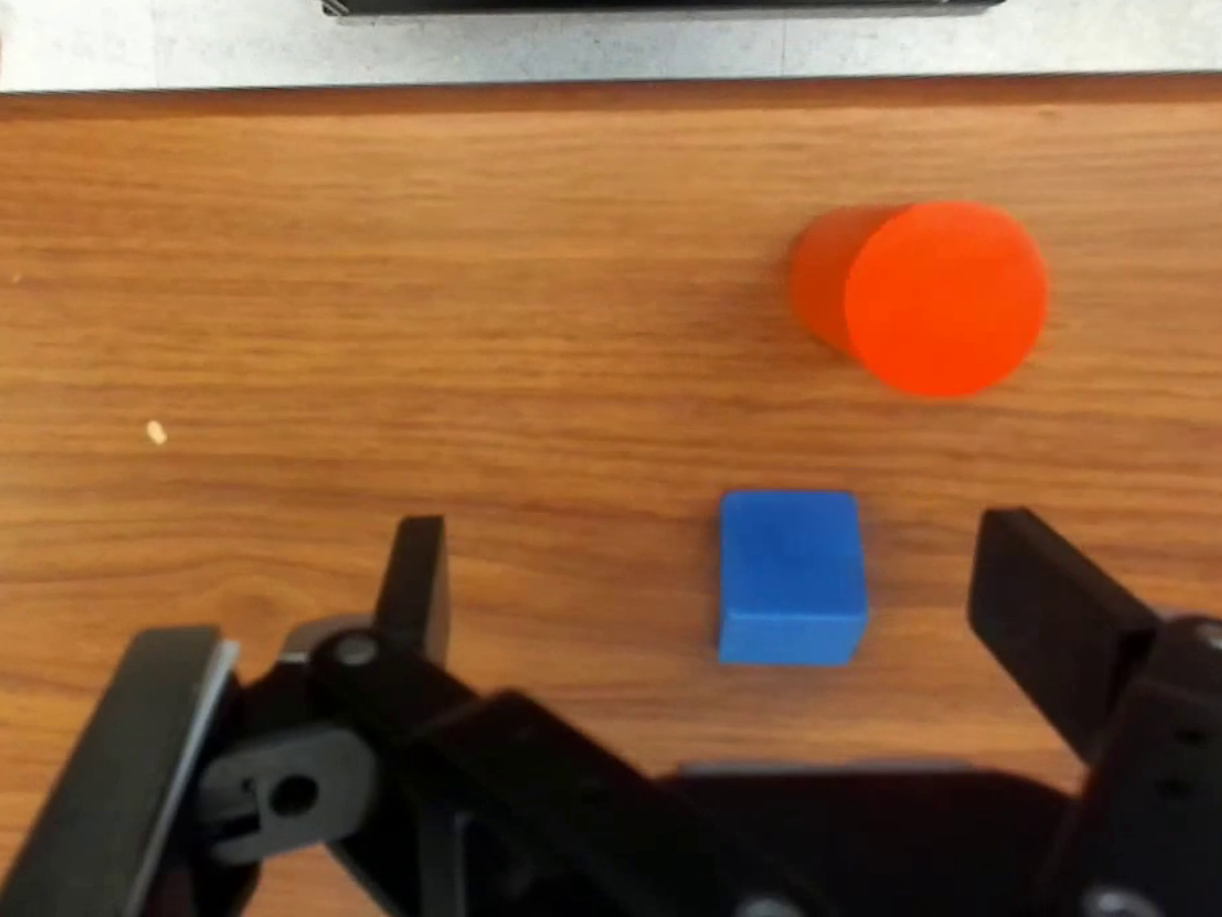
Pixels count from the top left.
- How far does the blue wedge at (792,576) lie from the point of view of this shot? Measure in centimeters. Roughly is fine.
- Depth: 21 cm.
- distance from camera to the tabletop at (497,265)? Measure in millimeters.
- It's roughly 216 mm from the lens.
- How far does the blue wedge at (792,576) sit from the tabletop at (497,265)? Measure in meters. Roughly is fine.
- About 0.09 m, straight-line.
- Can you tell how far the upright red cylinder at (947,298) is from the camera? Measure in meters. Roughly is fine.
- That's 0.15 m.
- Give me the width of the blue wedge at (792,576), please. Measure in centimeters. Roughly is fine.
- Around 3 cm, I'd say.
